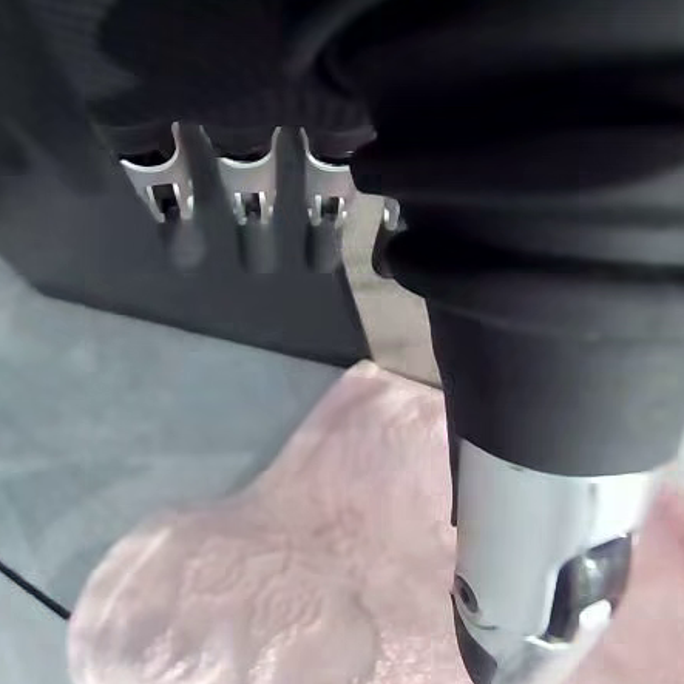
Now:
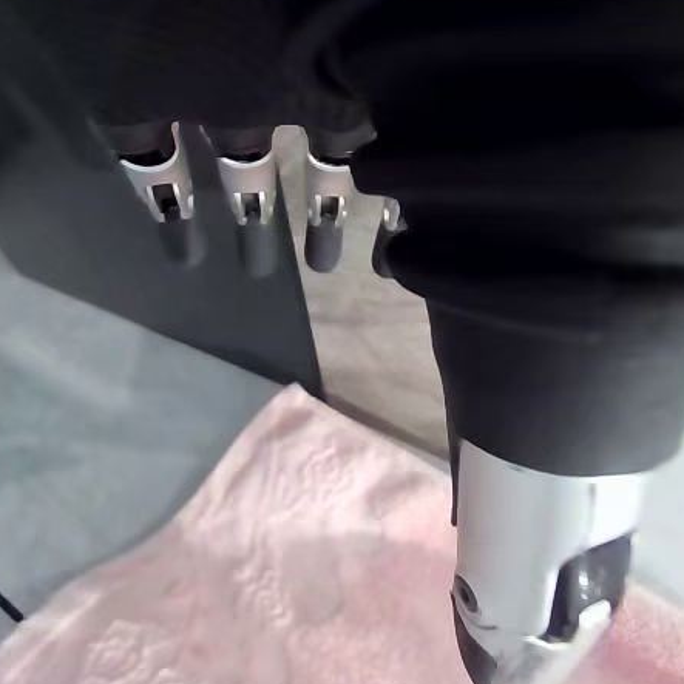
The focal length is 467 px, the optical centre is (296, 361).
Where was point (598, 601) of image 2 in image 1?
on the gripper
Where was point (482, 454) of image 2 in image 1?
on the gripper
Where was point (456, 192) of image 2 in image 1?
on the gripper
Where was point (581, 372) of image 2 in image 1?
on the gripper
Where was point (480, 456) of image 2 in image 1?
on the gripper
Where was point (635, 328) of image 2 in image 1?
on the gripper
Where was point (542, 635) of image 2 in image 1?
on the gripper
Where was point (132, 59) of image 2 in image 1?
on the gripper
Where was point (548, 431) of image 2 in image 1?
on the gripper
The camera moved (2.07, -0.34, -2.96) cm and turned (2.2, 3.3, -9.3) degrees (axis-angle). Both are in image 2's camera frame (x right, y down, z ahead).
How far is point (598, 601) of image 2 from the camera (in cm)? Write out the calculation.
Match in image 1: it moves with the camera, so can't triangulate
Depth ≈ 7.9 cm
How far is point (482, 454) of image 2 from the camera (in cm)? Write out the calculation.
Match in image 1: it moves with the camera, so can't triangulate
Depth ≈ 7.8 cm
